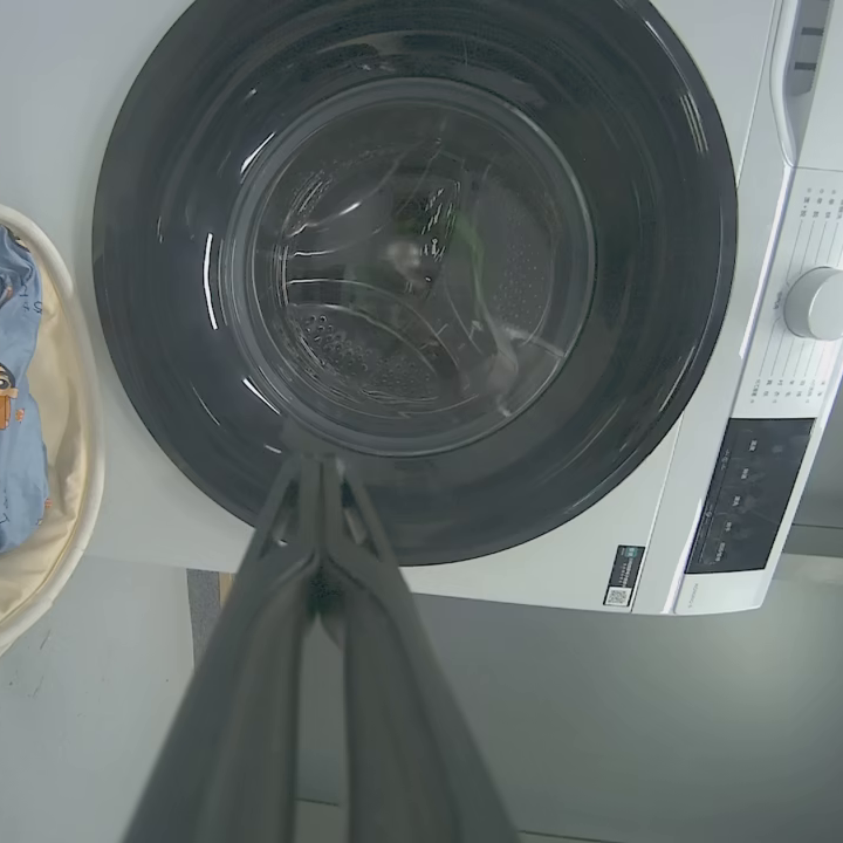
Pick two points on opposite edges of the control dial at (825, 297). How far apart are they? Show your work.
Physical size ≈ 5.7 cm
Opposite edges: (817, 338), (831, 268)
Apparent size = √((831 - 817)² + (338 - 268)²) = 71 px
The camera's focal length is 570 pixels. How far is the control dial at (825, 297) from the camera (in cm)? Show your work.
Depth = focal length · physical size / apparent size = 570 · 5.7 / 71 = 45.8 cm
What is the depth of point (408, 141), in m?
0.490
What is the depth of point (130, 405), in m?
0.560
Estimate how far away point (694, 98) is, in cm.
40.2
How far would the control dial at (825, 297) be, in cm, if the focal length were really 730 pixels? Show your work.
Depth = focal length · physical size / apparent size = 730 · 5.7 / 71 = 58.6 cm
